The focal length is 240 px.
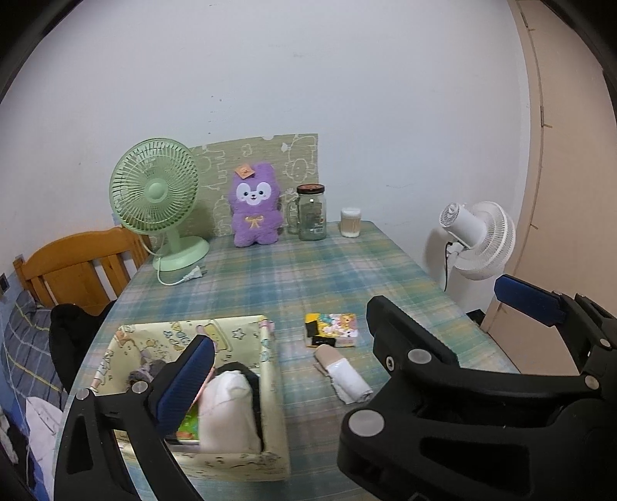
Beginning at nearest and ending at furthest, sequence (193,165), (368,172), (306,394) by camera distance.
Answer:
(306,394)
(193,165)
(368,172)

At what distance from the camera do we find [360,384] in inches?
10.12

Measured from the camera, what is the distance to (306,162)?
650 millimetres

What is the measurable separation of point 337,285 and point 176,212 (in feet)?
1.288

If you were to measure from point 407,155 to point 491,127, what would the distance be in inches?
19.38

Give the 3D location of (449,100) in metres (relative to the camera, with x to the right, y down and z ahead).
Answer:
(0.500, -0.614, 0.582)

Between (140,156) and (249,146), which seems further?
(249,146)

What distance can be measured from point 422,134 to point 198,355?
33.99 inches

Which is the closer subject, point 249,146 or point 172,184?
point 172,184

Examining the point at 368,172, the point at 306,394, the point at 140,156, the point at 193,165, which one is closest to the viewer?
the point at 306,394

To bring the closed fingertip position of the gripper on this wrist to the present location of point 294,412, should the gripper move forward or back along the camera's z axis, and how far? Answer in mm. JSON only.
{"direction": "forward", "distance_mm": 116}

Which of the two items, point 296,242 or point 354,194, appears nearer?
point 296,242

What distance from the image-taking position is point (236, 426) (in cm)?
17.1

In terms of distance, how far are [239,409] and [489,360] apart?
353mm

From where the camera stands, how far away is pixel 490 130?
0.655 m

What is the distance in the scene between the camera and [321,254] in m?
0.577

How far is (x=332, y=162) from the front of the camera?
662 mm

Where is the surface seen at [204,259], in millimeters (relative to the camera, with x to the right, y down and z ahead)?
(-280, -28, 583)

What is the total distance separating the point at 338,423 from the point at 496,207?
32.37 inches

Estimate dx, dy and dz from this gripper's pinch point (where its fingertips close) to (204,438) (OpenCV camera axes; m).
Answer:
(-0.102, 0.129, 0.039)

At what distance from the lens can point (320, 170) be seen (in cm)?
66.9

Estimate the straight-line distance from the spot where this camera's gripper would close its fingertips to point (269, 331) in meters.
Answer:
0.120

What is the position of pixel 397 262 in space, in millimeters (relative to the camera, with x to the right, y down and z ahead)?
(202, -17, 530)

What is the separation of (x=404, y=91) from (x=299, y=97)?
34.8cm

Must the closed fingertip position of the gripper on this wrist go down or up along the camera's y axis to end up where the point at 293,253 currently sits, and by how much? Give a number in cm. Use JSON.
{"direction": "up", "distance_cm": 7.6}

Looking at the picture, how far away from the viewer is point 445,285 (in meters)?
0.795

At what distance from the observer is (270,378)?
18.5 centimetres
